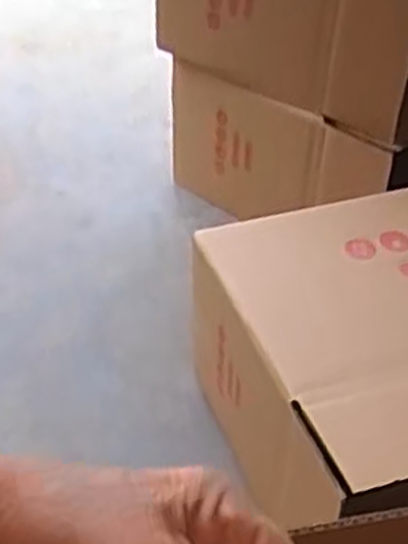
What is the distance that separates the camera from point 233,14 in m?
1.077

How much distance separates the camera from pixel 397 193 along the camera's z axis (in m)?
0.907

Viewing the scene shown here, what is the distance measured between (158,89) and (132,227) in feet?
1.262

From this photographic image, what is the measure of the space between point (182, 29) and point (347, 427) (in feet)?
2.095

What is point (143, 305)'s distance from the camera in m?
1.064

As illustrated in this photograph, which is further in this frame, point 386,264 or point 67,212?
point 67,212

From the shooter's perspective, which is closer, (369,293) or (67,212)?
(369,293)

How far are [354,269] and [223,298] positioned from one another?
12.4 centimetres

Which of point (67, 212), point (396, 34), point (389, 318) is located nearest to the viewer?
point (389, 318)

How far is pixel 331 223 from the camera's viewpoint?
2.853 ft

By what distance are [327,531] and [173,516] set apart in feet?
0.613

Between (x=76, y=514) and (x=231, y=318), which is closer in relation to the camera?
(x=76, y=514)

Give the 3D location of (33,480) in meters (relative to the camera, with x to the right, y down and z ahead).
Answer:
(-0.053, 0.064, 0.268)

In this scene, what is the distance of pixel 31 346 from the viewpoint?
1048 millimetres

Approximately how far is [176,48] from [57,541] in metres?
0.985

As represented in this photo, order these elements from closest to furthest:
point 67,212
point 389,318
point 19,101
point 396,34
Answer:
point 389,318 < point 396,34 < point 67,212 < point 19,101

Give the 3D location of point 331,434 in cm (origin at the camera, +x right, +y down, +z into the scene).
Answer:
(9.6, 12.2, 65.7)

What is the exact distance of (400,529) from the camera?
439 mm

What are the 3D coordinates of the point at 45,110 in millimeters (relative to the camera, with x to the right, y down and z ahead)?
(-252, -251, 1462)

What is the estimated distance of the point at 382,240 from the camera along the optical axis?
0.851 meters

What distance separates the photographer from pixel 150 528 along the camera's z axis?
0.865 feet

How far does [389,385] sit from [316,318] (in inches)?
4.04

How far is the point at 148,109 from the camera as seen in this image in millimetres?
1445
